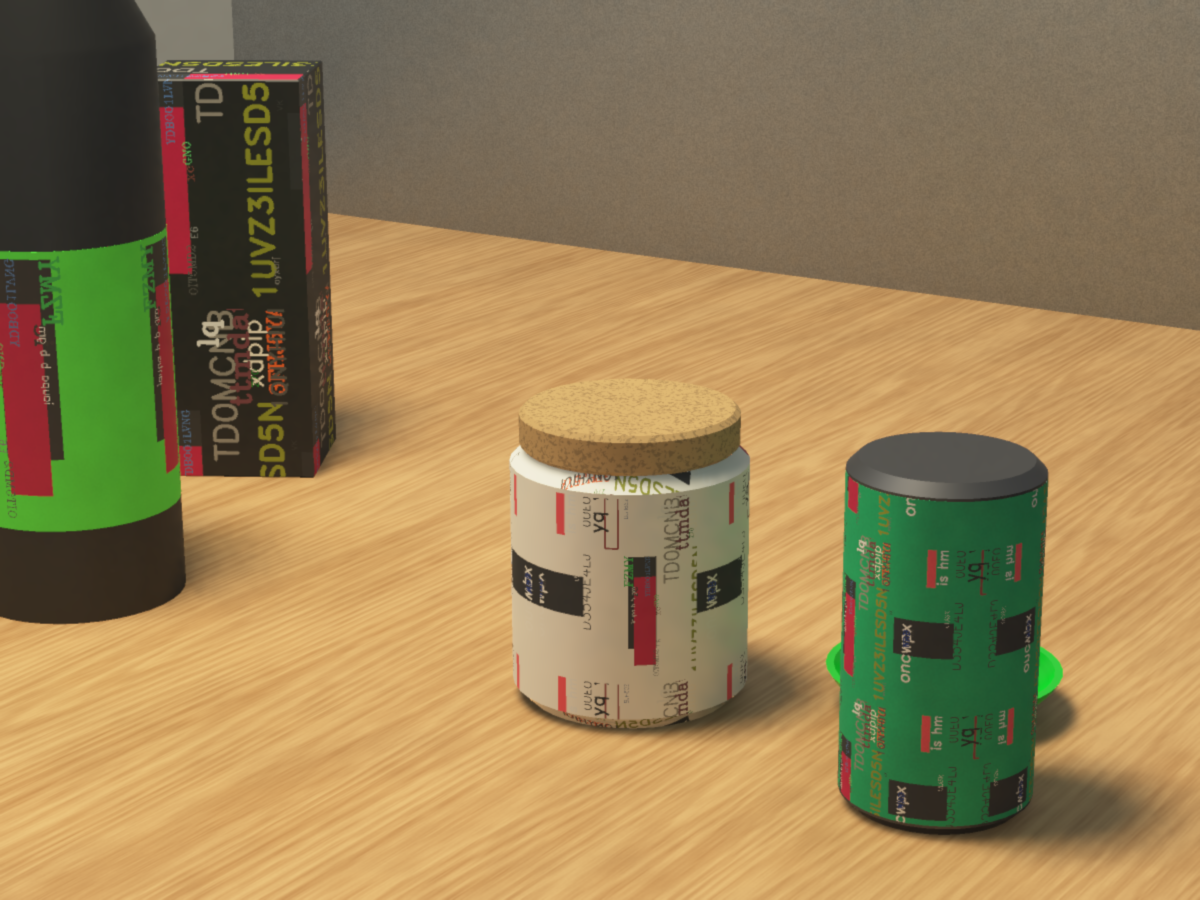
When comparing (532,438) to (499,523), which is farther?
(499,523)

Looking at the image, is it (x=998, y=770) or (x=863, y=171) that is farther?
(x=863, y=171)

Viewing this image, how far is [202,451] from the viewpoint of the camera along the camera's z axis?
119.6 centimetres

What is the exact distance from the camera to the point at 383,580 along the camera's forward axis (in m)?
1.06

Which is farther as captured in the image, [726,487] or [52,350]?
[52,350]

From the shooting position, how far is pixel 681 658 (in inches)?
35.12

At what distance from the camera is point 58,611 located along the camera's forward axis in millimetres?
1006

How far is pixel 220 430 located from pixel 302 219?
0.11 meters

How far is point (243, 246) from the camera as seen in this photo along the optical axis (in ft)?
3.83

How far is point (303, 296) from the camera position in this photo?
3.842 ft

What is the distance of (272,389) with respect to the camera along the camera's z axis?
1185 mm

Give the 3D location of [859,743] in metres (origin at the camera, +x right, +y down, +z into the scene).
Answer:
(0.086, 0.097, 0.819)

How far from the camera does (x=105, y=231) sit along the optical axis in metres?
0.97

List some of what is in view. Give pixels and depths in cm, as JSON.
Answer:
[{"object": "can", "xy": [941, 630], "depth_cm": 79.1}, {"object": "box", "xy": [248, 265], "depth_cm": 116.8}]

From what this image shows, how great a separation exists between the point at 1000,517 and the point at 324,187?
528 mm

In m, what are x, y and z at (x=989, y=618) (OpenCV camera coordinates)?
(0.125, 0.054, 0.792)

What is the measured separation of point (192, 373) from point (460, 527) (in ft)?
0.53

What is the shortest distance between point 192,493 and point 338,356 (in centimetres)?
26.2
